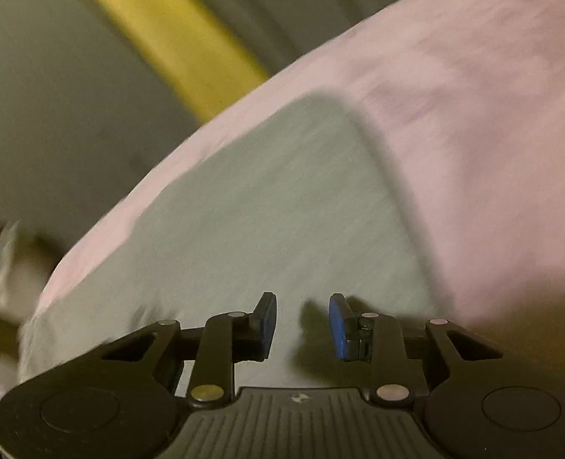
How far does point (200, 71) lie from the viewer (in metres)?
1.016

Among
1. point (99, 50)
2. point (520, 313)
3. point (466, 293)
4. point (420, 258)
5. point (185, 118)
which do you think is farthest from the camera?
point (185, 118)

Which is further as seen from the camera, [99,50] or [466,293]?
[99,50]

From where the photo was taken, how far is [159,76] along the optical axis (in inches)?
40.11

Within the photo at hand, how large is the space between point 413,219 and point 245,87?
104.7 centimetres

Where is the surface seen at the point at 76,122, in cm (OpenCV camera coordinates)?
(-87.8, -44.5, 106.9)

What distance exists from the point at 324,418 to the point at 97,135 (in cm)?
141.7

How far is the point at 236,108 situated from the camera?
18.64 inches

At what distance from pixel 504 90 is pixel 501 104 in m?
0.019

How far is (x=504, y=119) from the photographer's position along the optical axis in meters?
0.188

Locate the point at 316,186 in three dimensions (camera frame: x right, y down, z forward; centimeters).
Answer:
(2.6, -3.3, 24.0)

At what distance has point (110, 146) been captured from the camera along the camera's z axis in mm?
1188

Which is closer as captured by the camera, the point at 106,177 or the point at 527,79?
the point at 527,79

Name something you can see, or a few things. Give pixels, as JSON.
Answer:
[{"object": "pants", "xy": [254, 214]}]

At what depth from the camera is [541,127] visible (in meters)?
0.166

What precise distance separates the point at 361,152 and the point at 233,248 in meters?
0.130

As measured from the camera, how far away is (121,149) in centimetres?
121.0

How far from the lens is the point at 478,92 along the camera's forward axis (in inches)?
8.45
